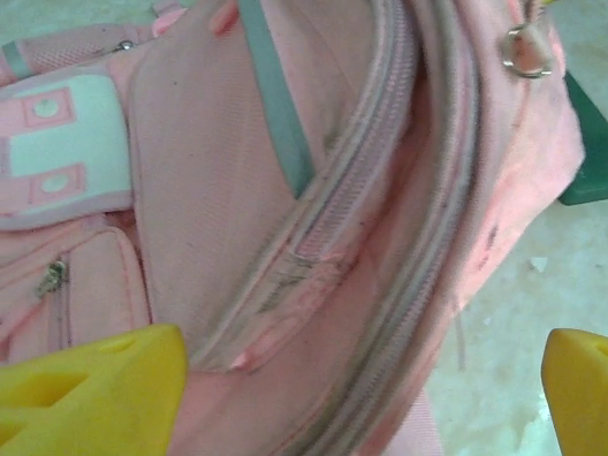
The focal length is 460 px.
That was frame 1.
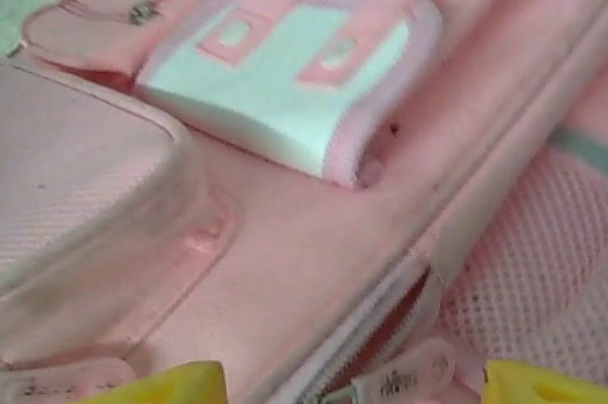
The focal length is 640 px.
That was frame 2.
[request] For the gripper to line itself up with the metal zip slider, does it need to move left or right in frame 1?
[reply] left
